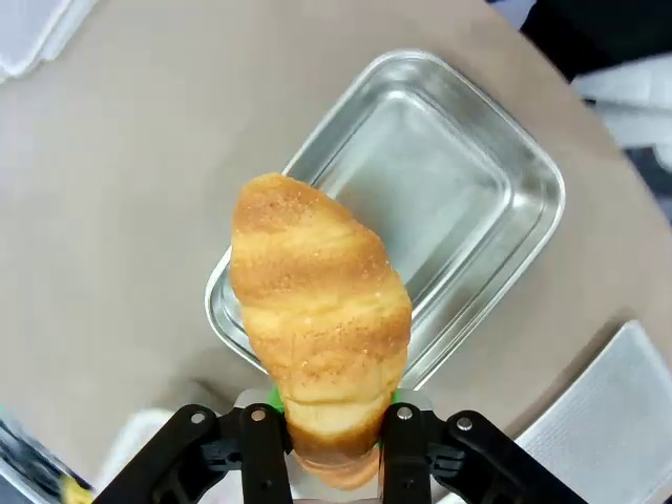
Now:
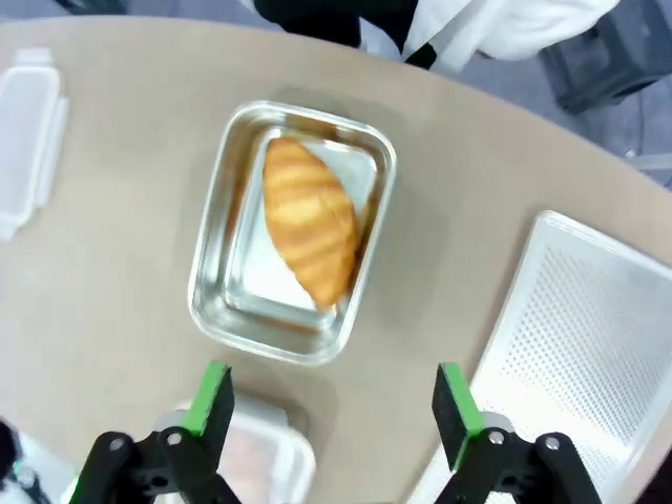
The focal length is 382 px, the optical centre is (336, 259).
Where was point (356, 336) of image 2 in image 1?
hidden
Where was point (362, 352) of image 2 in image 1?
hidden
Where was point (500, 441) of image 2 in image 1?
on the gripper
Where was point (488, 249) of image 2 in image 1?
[563, 341]
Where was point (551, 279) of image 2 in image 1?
[596, 391]
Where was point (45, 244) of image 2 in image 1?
[35, 107]
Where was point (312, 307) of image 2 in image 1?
hidden
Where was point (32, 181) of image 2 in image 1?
[51, 20]
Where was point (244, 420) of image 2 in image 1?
hidden
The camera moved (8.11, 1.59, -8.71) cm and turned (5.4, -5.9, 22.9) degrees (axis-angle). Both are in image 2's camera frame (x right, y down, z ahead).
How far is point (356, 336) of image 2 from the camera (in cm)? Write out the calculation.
Match in image 1: hidden, so can't triangulate
Depth ~ 33.9 cm
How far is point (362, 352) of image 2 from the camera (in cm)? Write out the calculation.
Match in image 1: hidden, so can't triangulate
Depth ~ 34.2 cm
